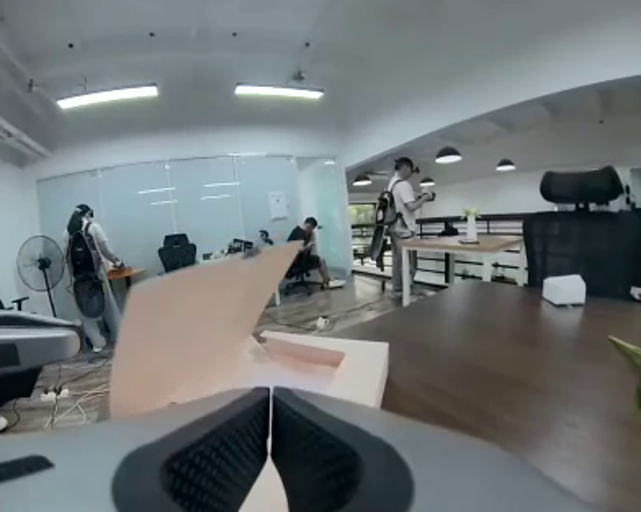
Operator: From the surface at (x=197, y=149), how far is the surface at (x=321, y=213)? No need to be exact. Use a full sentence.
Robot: The 3D distance between the surface at (x=197, y=149) and the surface at (x=321, y=213) comes to 2.5 metres.
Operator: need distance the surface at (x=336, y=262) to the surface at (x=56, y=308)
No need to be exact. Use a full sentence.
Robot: From the surface at (x=336, y=262) to the surface at (x=56, y=308) it is 5.0 metres.
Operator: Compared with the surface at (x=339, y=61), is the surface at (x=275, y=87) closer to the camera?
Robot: yes
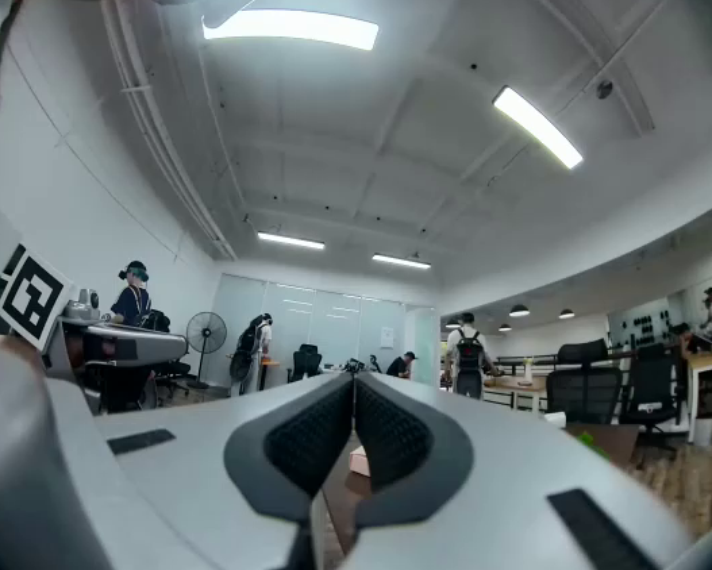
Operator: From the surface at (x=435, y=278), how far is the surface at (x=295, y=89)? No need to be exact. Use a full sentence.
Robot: The 3D distance between the surface at (x=435, y=278) and the surface at (x=295, y=89) comes to 5.2 metres.
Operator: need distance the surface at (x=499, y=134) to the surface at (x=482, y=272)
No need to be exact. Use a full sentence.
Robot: From the surface at (x=499, y=134) to the surface at (x=482, y=272) it is 2.7 metres.
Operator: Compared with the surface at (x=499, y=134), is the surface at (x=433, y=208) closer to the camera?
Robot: no
